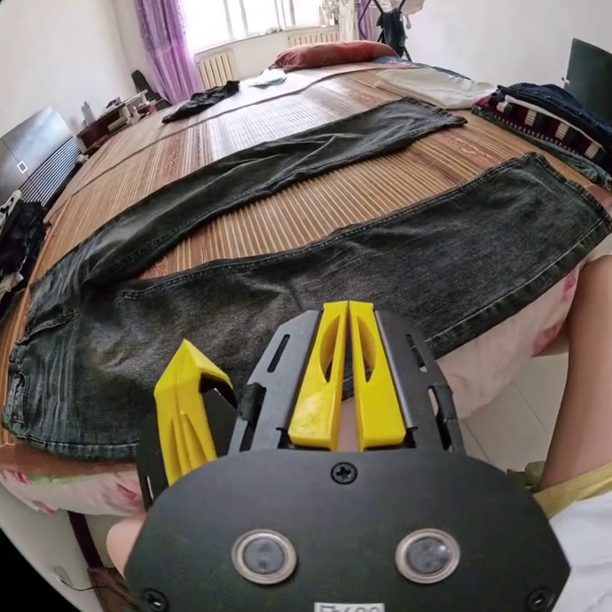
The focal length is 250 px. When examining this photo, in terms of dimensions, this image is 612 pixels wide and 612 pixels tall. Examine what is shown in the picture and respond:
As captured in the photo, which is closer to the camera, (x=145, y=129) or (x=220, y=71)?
(x=145, y=129)

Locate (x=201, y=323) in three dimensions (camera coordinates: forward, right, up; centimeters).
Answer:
(29.4, -12.7, -2.3)

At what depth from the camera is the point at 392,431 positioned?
0.194ft

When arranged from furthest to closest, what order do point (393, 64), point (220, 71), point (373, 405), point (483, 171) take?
point (220, 71) → point (393, 64) → point (483, 171) → point (373, 405)

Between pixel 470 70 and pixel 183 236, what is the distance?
3.281 m

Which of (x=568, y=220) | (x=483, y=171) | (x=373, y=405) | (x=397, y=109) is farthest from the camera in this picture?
(x=397, y=109)

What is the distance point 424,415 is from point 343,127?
0.639 metres

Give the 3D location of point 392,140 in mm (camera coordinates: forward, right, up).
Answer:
(420, 170, 341)

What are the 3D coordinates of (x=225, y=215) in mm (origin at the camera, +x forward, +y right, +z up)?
(408, -143, 151)

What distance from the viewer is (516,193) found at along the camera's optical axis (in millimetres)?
274

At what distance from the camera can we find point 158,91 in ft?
7.760

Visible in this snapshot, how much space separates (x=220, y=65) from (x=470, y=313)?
436.1 centimetres

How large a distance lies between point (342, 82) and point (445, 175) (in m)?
0.717

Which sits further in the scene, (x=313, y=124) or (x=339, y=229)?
(x=313, y=124)

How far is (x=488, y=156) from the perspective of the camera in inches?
13.06

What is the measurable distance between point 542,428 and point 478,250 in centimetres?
75.5

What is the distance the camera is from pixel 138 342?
298 millimetres

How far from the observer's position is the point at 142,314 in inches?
12.63

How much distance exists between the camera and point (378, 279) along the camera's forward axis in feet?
0.909

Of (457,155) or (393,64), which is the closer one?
(457,155)

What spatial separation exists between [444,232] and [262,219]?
0.912 ft

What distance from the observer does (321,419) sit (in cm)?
6.6

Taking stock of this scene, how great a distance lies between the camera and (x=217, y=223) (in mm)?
399
